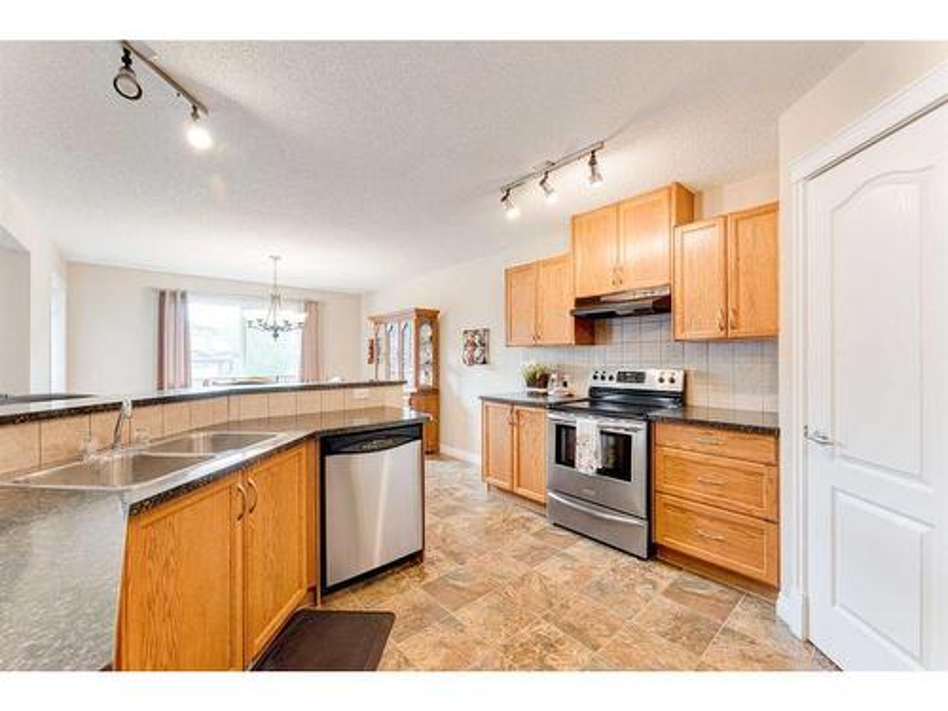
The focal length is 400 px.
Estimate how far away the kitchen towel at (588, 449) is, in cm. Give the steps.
Endpoints: (589, 417), (589, 474)
Actual size ≈ 39.2 cm
Apparent size = 474 - 417 = 57 px
Depth = focal length · actual size / apparent size = 400 · 39.2 / 57 = 275.1 cm
